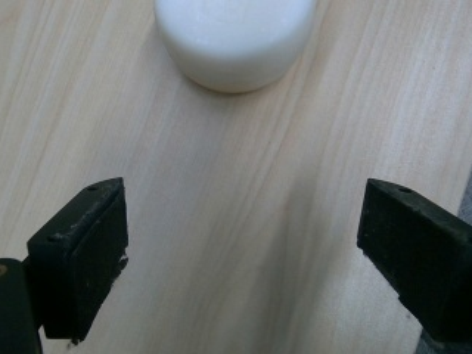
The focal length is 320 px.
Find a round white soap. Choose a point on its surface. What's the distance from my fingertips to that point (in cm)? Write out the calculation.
Where the fingertips would meet: at (242, 198), depth ≈ 11.4 cm
Round white soap: at (233, 40), depth ≈ 11.6 cm
Ahead = object depth - fingertip depth = 11.6 - 11.4 = 0.2 cm
Right of the fingertips ≈ -0.3 cm
Down from the fingertips ≈ -5.7 cm
Straight-line distance = √(ahead² + right² + down²) = √(0.2² + (-0.3)² + (-5.7)²) = 5.7 cm
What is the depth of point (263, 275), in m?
0.14
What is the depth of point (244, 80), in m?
0.13
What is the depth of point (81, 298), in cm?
7.0
